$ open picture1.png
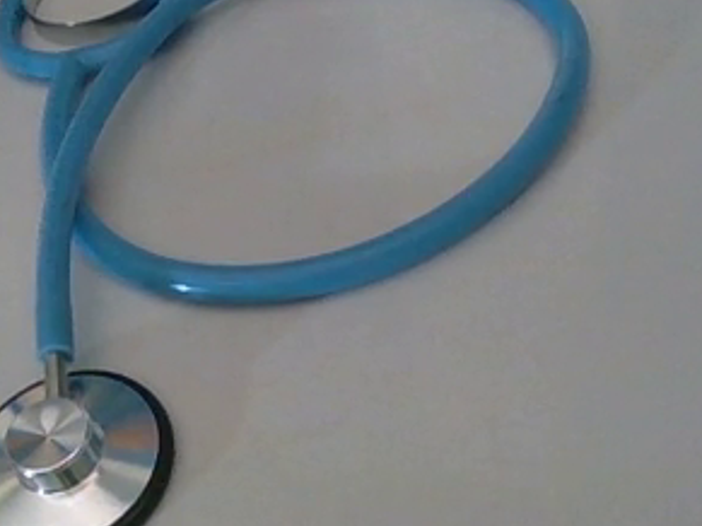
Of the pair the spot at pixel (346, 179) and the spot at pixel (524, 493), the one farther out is the spot at pixel (346, 179).
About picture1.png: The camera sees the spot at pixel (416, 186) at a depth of 23.5 cm.
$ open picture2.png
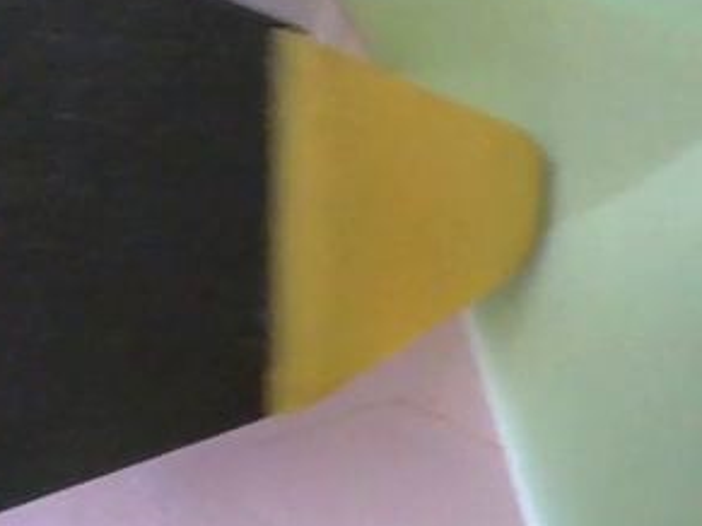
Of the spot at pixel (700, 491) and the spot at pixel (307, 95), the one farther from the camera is the spot at pixel (700, 491).
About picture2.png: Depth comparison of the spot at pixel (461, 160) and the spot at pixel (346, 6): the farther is the spot at pixel (346, 6).
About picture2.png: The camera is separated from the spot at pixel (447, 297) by 10.1 cm.
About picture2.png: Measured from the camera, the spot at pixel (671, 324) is 10.4 cm away.
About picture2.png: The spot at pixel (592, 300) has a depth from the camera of 11.0 cm.
